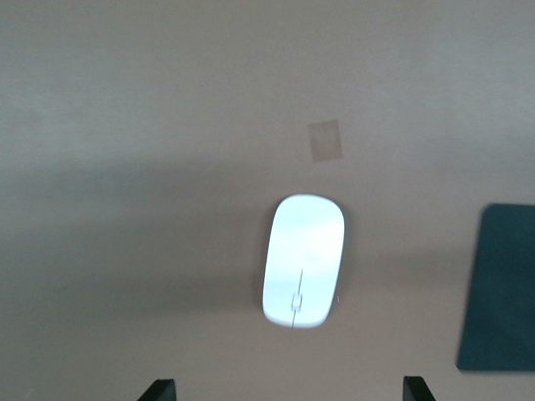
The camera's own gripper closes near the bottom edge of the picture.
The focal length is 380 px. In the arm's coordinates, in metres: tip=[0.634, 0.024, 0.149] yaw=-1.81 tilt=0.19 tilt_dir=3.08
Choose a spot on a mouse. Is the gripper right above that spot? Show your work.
Mouse: pixel (304, 260)
Where the gripper would land: (295, 263)
Gap right in the image ≈ 0.007 m
Gap up in the image ≈ 0.002 m
Image right, in the arm's axes = (cos(yaw), sin(yaw)) = (cos(-1.81), sin(-1.81)) = (-0.237, -0.972)
Image up, in the arm's axes = (-sin(yaw), cos(yaw)) = (0.972, -0.237)
Move = gap right × image right + gap up × image up = 0.007 × (-0.237, -0.972) + 0.002 × (0.972, -0.237) = (0.000, -0.007) m
Target = tip + move = (0.634, 0.024) + (0.000, -0.007) = (0.634, 0.017) m
Distance to move = √(0.000² + (-0.007)²) = 0.007 m
Lined up (within 0.02 m)? 0.007 < 0.02, so yes
